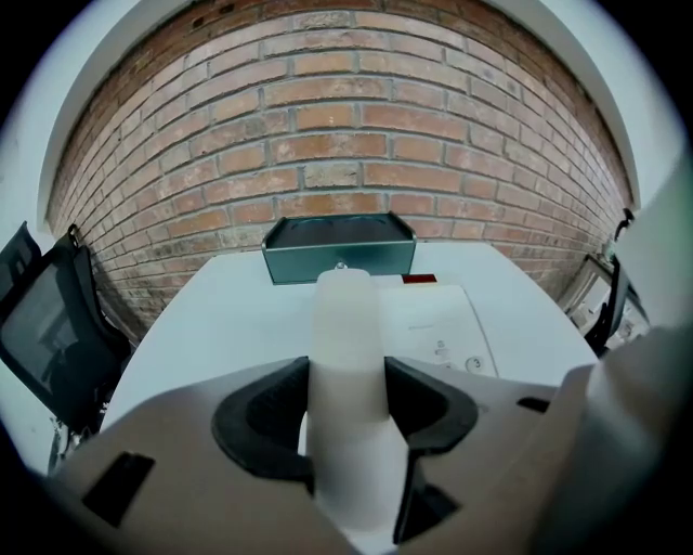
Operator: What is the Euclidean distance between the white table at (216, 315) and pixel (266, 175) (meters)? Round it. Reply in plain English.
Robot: They're about 0.29 meters apart.
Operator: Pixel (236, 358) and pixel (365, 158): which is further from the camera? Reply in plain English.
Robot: It's pixel (365, 158).
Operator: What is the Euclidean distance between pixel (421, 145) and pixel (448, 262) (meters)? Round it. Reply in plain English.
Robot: Roughly 0.26 meters.
